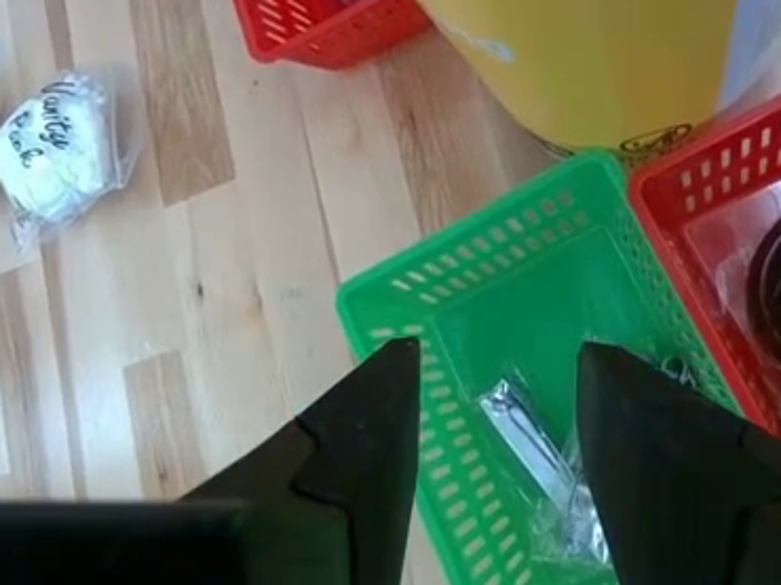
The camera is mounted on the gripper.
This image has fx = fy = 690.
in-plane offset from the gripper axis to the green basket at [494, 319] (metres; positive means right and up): (0.02, -0.08)
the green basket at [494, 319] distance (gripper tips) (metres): 0.18
